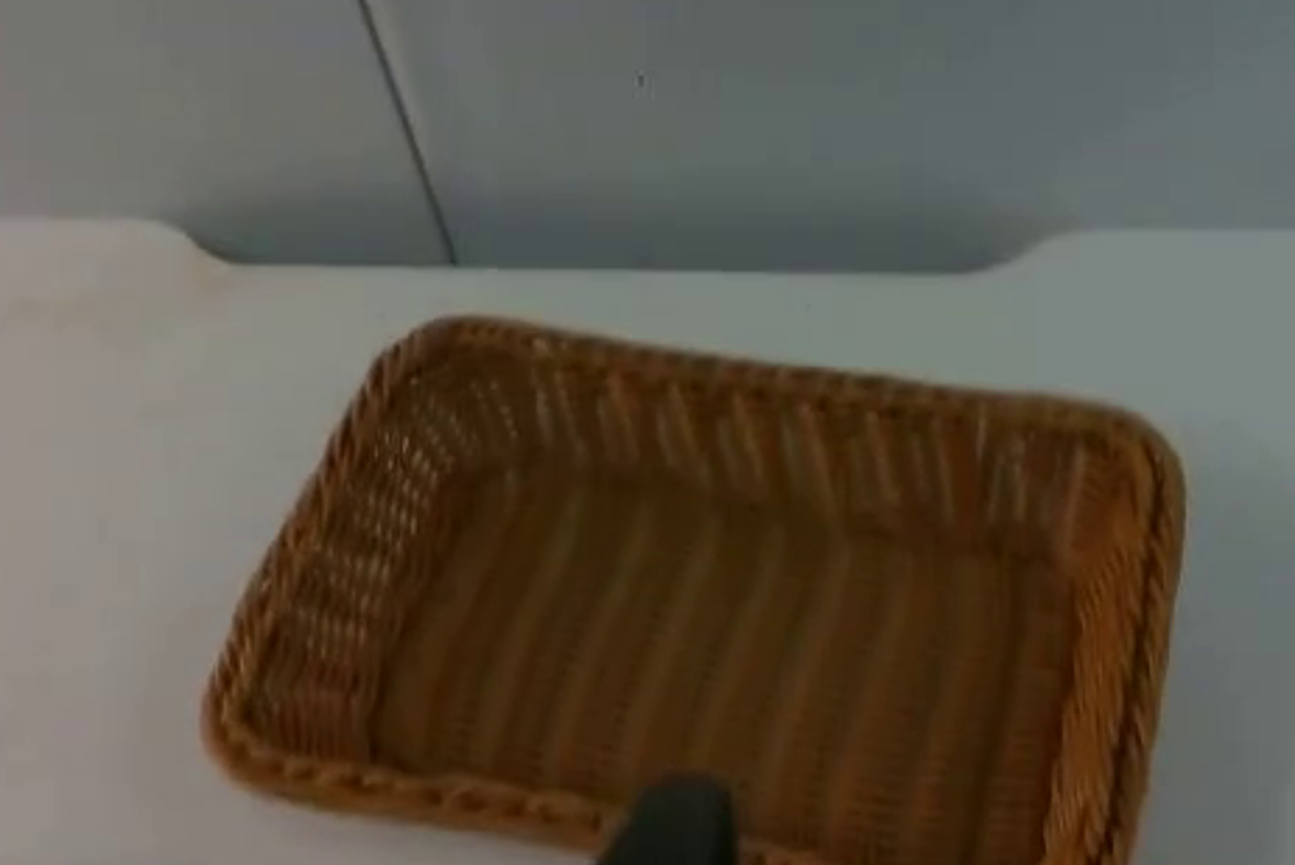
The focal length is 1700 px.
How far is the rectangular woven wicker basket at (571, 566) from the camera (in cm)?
57.9
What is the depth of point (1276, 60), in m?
0.667
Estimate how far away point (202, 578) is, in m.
0.665
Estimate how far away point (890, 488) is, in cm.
61.4
